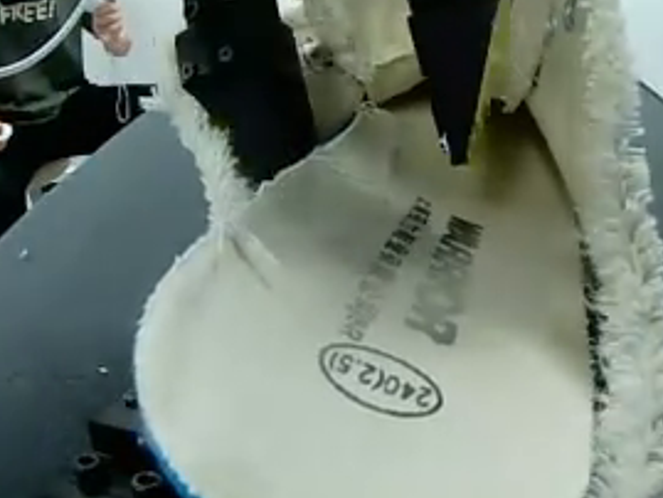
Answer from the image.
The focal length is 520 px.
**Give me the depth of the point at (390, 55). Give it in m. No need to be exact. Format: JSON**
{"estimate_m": 0.13}

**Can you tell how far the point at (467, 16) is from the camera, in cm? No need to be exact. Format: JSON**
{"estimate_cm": 9}

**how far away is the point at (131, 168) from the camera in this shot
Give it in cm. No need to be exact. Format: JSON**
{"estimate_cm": 28}

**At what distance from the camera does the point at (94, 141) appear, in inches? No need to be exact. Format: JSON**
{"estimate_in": 52}

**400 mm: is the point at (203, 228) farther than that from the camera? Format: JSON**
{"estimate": false}

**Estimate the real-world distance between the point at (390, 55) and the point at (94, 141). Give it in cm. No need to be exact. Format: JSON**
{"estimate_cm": 138}

